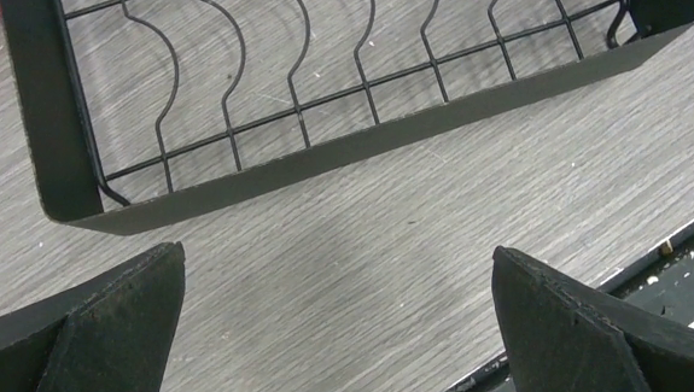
I'd like to know which is nearer the camera: the surface at column 120, row 375 or the surface at column 612, row 31.
The surface at column 120, row 375.
Please estimate how far the surface at column 612, row 31 lies from the surface at column 254, row 276. Answer in millimetres. A rough figure will do.
Roughly 227 mm in a straight line.
distance from camera to the surface at column 592, row 294? Answer in millimetres. A rough figure will do.
It's 106 mm away.
Which object, the surface at column 254, row 276 or the surface at column 16, row 64, has more distance to the camera?
I think the surface at column 254, row 276.
Camera distance of the surface at column 65, row 128? Answer in millimetres. A rough figure will do.
It's about 244 mm away.
What's the camera's distance to the surface at column 479, row 109? Answer in millimetres. A rough figure will do.
That's 227 mm.
